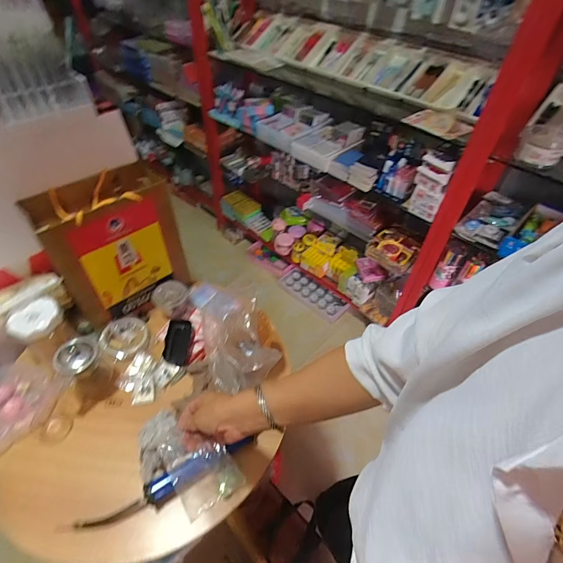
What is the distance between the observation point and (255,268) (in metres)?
1.730

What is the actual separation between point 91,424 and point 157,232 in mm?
390

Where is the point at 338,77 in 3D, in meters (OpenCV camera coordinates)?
(0.206, -0.737, 1.240)

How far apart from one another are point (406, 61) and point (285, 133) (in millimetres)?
475

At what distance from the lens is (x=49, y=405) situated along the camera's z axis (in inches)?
25.37

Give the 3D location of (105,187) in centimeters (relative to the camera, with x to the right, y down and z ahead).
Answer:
(-36.5, -19.5, 71.1)

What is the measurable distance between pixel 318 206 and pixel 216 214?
865mm

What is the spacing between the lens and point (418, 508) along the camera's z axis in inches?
9.43

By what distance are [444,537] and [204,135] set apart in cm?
180.3

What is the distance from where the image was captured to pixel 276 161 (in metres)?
1.550

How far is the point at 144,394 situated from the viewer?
0.672m

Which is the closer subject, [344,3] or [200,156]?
[344,3]

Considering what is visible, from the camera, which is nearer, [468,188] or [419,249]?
[468,188]

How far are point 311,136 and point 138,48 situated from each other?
1.005 metres

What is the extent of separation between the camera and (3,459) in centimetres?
58.4

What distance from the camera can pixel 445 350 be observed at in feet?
0.857

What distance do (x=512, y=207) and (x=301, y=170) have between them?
808mm

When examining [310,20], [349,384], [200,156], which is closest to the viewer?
[349,384]

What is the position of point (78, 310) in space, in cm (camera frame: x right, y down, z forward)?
(-42.5, 6.0, 71.7)

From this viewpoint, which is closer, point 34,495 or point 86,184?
point 34,495

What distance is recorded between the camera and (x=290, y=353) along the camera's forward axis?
1.580 meters

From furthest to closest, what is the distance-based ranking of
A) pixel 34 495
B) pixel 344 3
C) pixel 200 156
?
pixel 200 156 → pixel 344 3 → pixel 34 495

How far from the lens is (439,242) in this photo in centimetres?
116.9
